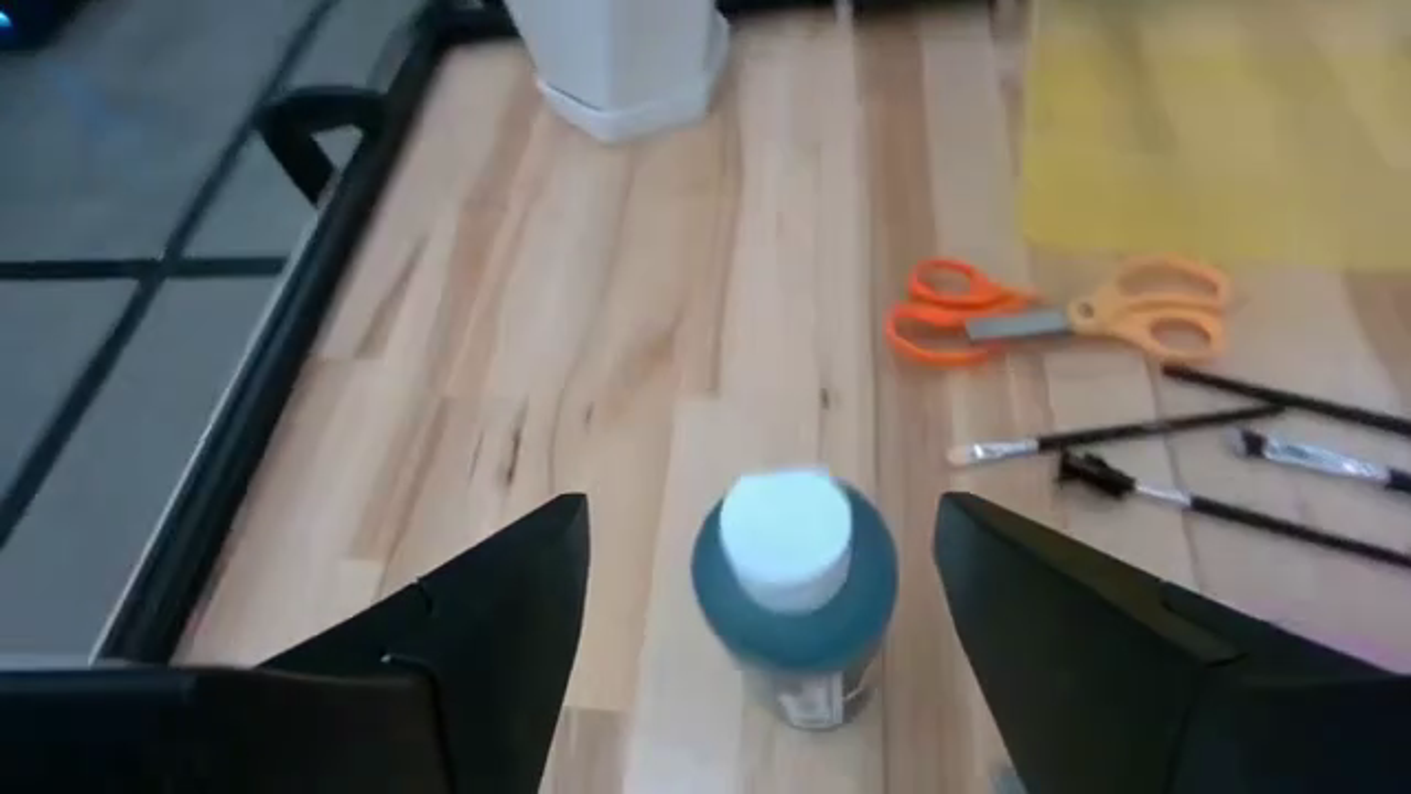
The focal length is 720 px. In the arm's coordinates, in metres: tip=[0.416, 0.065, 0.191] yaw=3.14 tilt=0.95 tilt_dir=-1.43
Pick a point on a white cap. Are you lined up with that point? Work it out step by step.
White cap: pixel (785, 510)
Spot straight below the gripper: (807, 628)
Gap right in the image ~ -0.001 m
Gap up in the image ~ 0.020 m
Image right, in the arm's axes = (cos(yaw), sin(yaw)) = (cos(3.14), sin(3.14)) = (-1.000, 0.002)
Image up, in the arm's axes = (-sin(yaw), cos(yaw)) = (-0.002, -1.000)
Move = gap right * image right + gap up * image up = -0.001 * (-1.000, 0.002) + 0.020 * (-0.002, -1.000) = (0.001, -0.020) m
New position = tip + move = (0.416, 0.065) + (0.001, -0.020) = (0.417, 0.045) m
Distance to move = sqrt(0.001**2 + (-0.020)**2) = 0.02002 m
Lined up (within 0.02 m)? 0.02002 >= 0.02, so no
